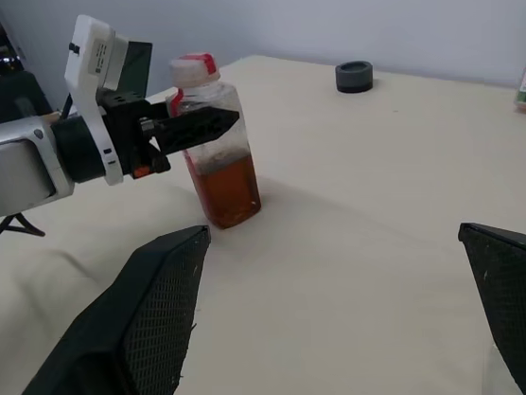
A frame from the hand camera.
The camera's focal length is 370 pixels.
**The white cap width (m)? Just the number.**
0.036

**How far away does the bottle at (219,164) sit from the point where this was shot (m)? Just the number.**
0.335

**What's the camera depth reading for the white cap (m)? Just the number.**
0.292

